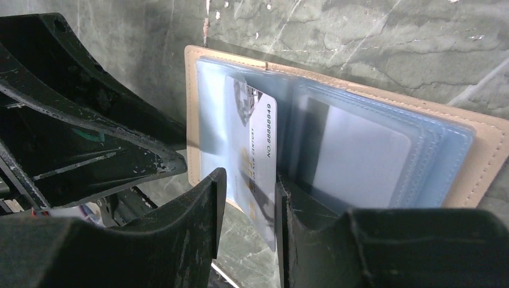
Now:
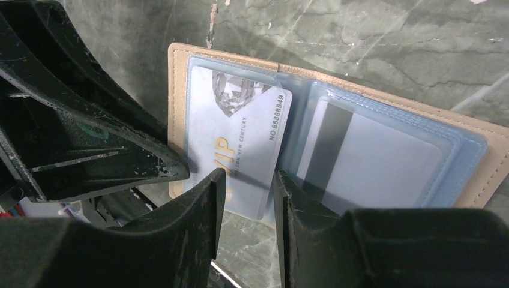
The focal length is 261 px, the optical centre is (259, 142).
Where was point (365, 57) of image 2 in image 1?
[348, 62]
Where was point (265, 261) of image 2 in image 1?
[268, 269]
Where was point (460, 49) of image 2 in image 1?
[441, 49]
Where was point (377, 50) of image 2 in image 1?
[359, 54]
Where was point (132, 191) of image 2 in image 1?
[144, 200]
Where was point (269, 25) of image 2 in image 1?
[257, 35]
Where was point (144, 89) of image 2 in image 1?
[149, 101]
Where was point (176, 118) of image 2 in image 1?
moved
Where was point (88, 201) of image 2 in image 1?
[106, 211]
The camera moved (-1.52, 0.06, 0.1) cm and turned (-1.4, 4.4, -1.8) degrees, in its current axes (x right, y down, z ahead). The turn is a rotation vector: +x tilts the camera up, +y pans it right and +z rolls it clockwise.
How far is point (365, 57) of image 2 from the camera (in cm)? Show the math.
In image 1: (348, 62)
Lens distortion: small
With the camera's turn undone = (348, 62) rotated by (1.4, -4.4, 1.8) degrees = (329, 59)
Disparity in x = 329 − 365 = -36 px
Pixels from centre = 329 − 259 = 70 px
Depth = (focal length × move right − pixels from centre × move ahead) ÷ disparity = (261 × (-1.52) − 70 × 0.1) ÷ (-36) = (-396.72 − 7) ÷ (-36) = -403.72 ÷ (-36) = 11.2 cm
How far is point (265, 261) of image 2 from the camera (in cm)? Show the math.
In image 1: (268, 269)
Lens distortion: small
With the camera's turn undone = (268, 269) rotated by (1.4, -4.4, 1.8) degrees = (244, 261)
Disparity in x = 244 − 265 = -21 px
Pixels from centre = 244 − 259 = -15 px
Depth = (focal length × move right − pixels from centre × move ahead) ÷ disparity = (261 × (-1.52) − (-15) × 0.1) ÷ (-21) = (-396.72 − (-1.5)) ÷ (-21) = -395.22 ÷ (-21) = 18.8 cm
